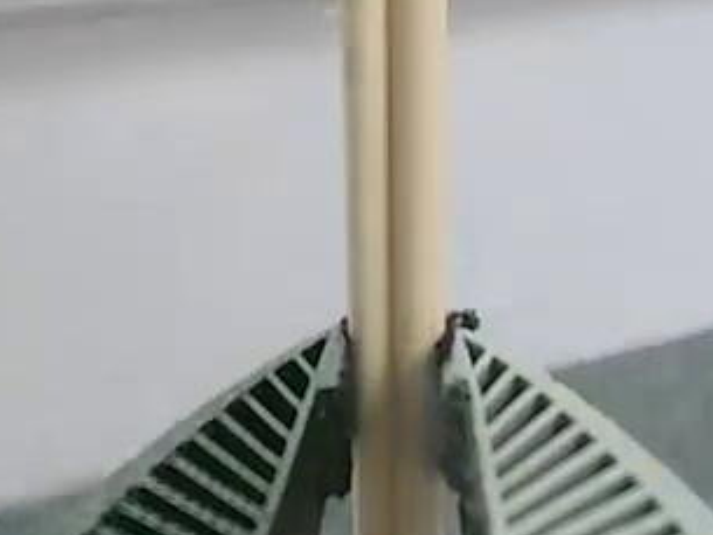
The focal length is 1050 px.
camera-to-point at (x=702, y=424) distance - 54 centimetres.
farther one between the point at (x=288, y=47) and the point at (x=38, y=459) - The point at (x=38, y=459).
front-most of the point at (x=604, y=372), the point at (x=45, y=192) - The point at (x=45, y=192).
